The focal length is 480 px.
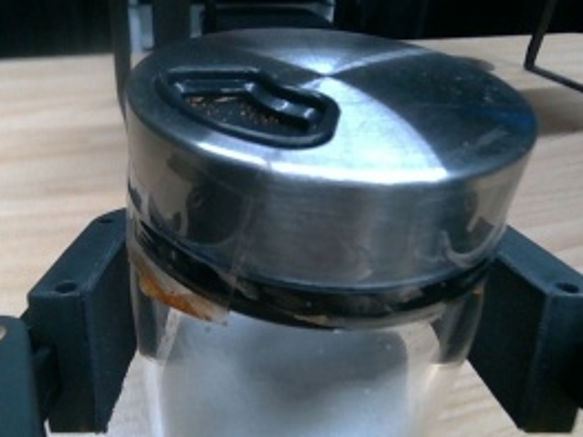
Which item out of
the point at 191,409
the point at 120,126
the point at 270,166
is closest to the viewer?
the point at 270,166

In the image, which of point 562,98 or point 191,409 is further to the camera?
point 562,98

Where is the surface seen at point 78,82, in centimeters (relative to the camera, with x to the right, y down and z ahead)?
(-19.6, -12.5, 42.1)

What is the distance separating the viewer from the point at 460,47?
640 mm

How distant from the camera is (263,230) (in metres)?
0.06

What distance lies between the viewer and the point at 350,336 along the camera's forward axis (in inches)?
2.73

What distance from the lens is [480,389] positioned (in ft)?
0.65

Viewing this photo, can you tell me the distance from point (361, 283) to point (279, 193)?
17 mm

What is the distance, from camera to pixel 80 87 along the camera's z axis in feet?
1.35

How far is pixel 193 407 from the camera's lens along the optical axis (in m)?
0.08

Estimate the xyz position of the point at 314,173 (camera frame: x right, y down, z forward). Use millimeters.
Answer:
(3, -5, 58)

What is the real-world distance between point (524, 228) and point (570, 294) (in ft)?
0.78

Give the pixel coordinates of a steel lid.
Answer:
(327, 124)

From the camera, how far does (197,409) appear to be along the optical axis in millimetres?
80

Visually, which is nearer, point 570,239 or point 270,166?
point 270,166

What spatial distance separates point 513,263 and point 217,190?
56mm

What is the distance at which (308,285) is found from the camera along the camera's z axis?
64 millimetres
